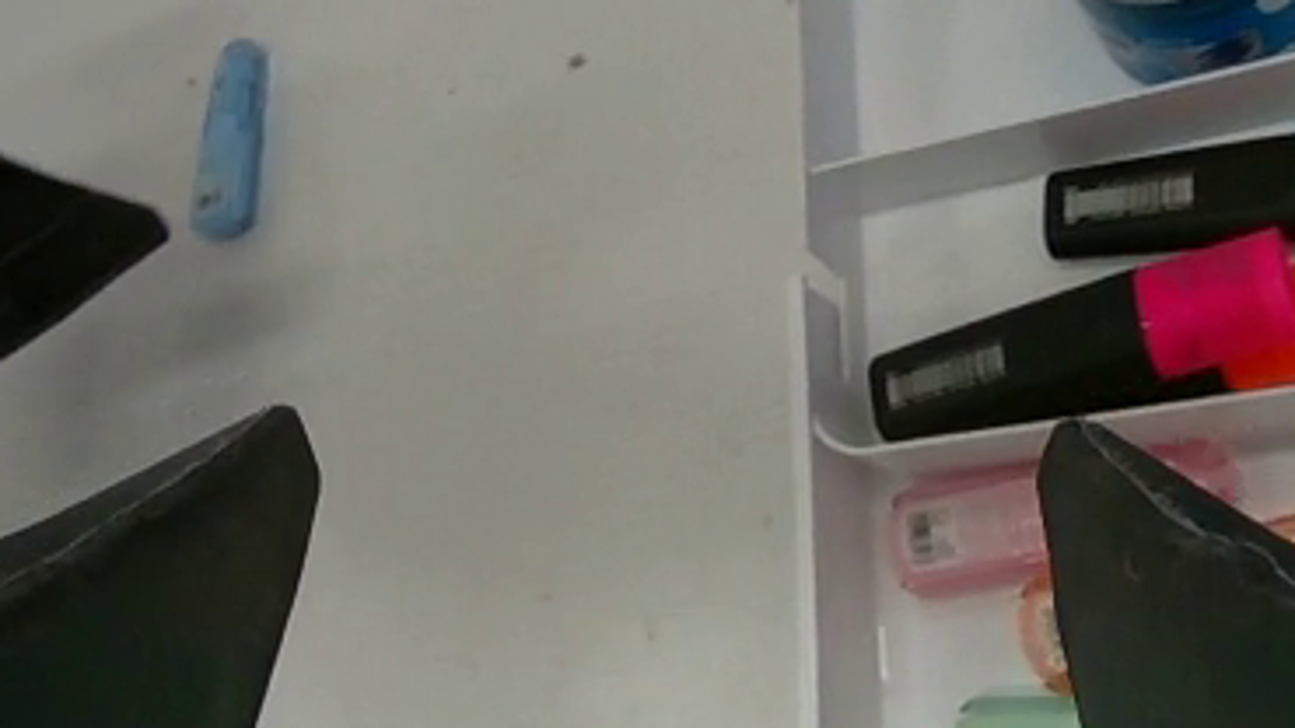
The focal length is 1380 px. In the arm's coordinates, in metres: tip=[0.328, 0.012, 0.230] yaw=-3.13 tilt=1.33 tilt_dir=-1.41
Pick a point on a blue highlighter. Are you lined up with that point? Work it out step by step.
Blue highlighter: pixel (229, 169)
Going straight down, the gripper lands at: (1156, 679)
Error right in the picture ≈ -0.329 m
Error up in the picture ≈ 0.209 m
Picture right, in the arm's axes = (cos(yaw), sin(yaw)) = (cos(-3.13), sin(-3.13)) = (-1.000, -0.012)
Picture up, in the arm's axes = (-sin(yaw), cos(yaw)) = (0.012, -1.000)
Move = error right × picture right + error up × picture up = -0.329 × (-1.000, -0.012) + 0.209 × (0.012, -1.000) = (0.332, -0.205) m
New position = tip + move = (0.328, 0.012) + (0.332, -0.205) = (0.660, -0.193) m
Length of the move = √(0.332² + (-0.205)²) = 0.390 m
Lined up (within 0.02 m)? 0.390 ≥ 0.02, so no
